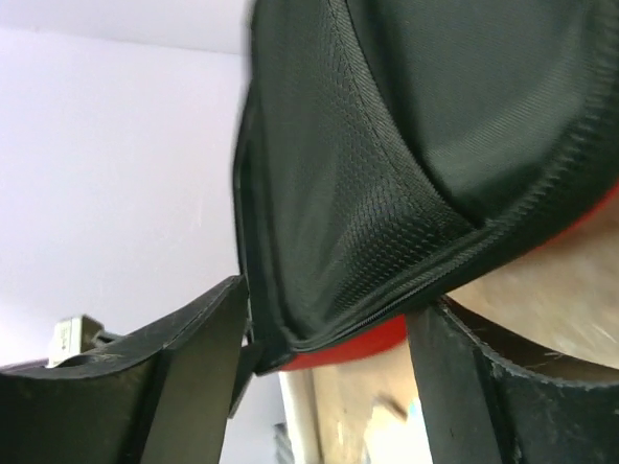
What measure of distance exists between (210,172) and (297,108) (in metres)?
0.604

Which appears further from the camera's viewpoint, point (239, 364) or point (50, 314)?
point (50, 314)

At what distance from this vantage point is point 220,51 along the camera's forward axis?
0.848 metres

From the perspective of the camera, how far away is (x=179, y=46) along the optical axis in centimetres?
82.8

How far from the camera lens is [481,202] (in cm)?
10.2

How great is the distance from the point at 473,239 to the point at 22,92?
868mm

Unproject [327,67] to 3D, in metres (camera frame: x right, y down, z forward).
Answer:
(0.008, -0.071, 0.178)

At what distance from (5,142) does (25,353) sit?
35.3cm

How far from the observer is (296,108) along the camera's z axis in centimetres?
22.4

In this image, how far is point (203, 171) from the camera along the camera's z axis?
2.601ft

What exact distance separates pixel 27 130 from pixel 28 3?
20.8cm

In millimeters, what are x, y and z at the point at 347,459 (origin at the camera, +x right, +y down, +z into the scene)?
(39, 233, 415)

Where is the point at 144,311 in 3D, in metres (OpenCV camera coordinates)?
(-0.282, 0.137, 0.712)

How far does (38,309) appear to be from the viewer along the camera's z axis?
67.0 centimetres

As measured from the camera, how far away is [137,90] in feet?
2.596

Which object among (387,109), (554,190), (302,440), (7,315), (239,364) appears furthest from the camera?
(7,315)

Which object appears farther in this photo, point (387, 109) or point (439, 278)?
point (387, 109)

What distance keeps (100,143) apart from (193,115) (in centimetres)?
17.5

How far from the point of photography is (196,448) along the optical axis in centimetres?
9.2

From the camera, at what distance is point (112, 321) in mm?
696

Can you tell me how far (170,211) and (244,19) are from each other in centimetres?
37.7

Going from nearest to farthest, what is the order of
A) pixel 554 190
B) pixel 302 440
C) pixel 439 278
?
pixel 554 190
pixel 439 278
pixel 302 440

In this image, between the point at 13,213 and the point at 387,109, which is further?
the point at 13,213
